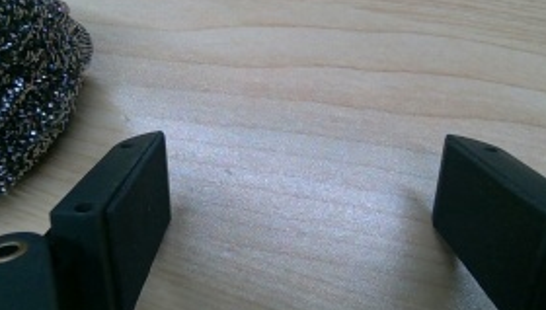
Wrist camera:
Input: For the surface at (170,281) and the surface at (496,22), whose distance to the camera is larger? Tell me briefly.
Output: The surface at (496,22) is the more distant one.
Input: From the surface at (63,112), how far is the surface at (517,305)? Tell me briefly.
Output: My estimate is 4.0 in.
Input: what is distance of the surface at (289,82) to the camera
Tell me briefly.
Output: 4.9 in, roughly.
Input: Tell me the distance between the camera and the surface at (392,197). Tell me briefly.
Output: Close to 4.3 in.
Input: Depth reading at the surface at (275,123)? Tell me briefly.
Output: The surface at (275,123) sits about 4.7 in away.
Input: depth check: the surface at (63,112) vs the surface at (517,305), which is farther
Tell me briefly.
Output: That would be the surface at (63,112).
